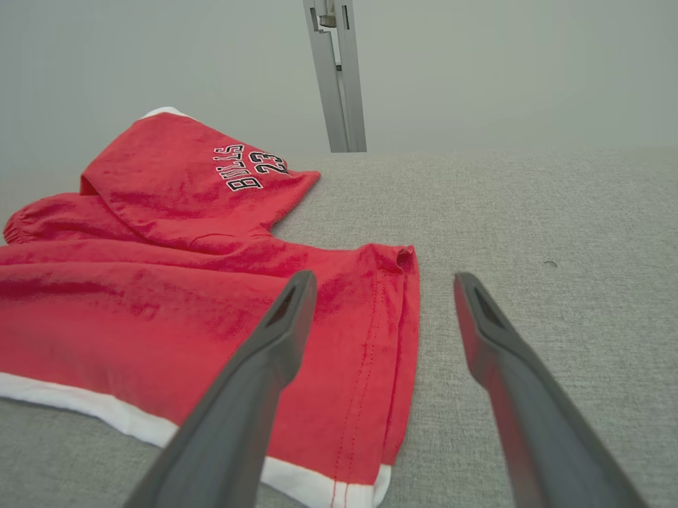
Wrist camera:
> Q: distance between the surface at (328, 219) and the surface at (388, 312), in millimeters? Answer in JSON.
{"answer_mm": 116}
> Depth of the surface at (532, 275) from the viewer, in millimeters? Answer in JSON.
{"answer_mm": 208}
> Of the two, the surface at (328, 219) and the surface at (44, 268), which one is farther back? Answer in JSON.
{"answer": "surface at (328, 219)"}
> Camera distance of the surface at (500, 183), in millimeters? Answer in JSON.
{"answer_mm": 303}
